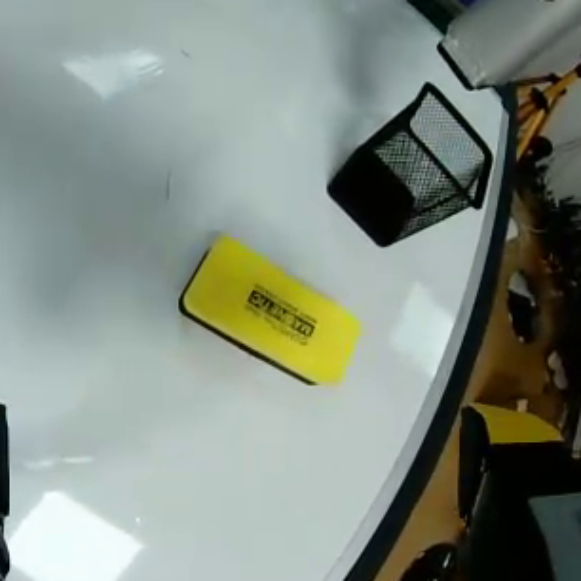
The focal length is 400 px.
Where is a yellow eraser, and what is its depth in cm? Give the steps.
Location: (243, 297)
Edges: (252, 352), (295, 280)
Apparent span = √((295 - 252)² + (352 - 280)²) = 84 px
True span ≈ 4.9 cm
Distance from the camera = focal length × true span / apparent span = 400 × 4.9 / 84 = 23.3 cm
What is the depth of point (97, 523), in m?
0.175
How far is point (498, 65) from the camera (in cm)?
18.5
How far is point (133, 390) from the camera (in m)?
0.210
